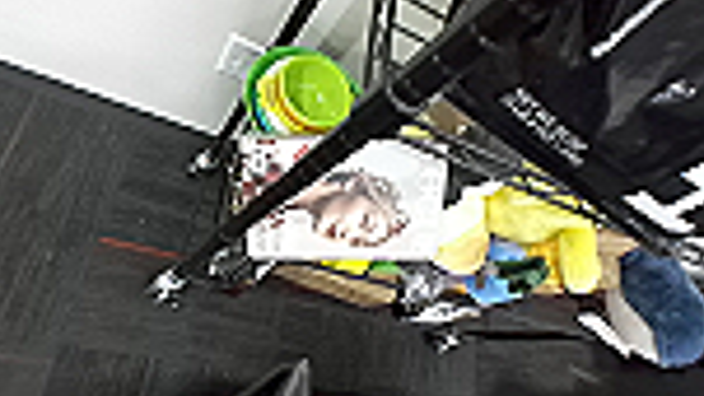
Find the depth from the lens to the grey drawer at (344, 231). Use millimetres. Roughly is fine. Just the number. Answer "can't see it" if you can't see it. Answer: can't see it
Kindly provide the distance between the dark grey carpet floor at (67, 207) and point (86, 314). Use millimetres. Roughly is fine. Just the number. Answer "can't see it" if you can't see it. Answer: 261
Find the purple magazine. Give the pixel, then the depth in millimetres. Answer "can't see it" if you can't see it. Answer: can't see it
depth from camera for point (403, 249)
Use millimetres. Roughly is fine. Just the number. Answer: 583
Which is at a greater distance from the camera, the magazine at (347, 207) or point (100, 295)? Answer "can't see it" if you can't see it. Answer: point (100, 295)
